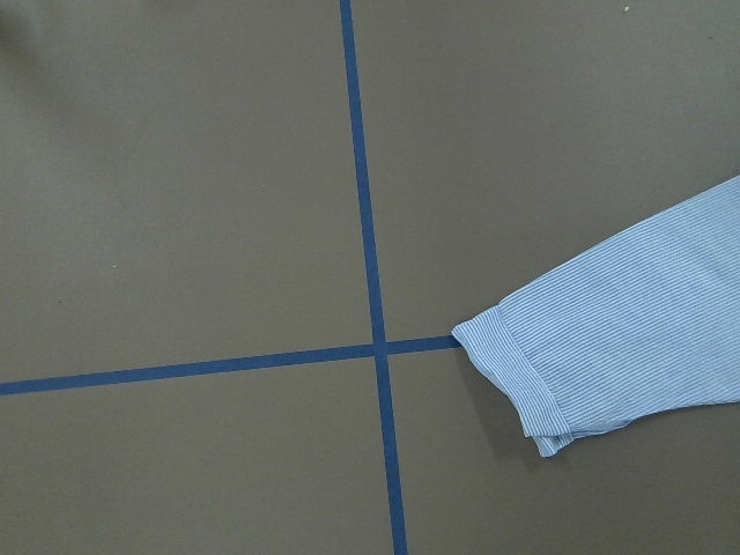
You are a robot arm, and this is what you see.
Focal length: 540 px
1. So how far away from us is the point at (127,384) in this picture in centimetres?
43.1
2. The point at (593,141) further away than the point at (696,520)?
yes
3. Now find how far the point at (593,141) is from the point at (74,512). Answer in centimetres.
51.0
